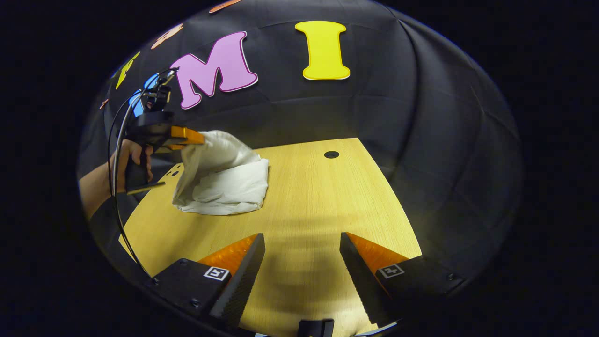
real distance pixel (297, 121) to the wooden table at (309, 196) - 14.3 inches
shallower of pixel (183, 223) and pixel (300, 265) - Pixel (300, 265)
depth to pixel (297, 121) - 22.8 inches
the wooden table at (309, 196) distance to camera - 15.3 inches
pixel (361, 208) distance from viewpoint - 12.7 inches
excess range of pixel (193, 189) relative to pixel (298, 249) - 7.1 inches
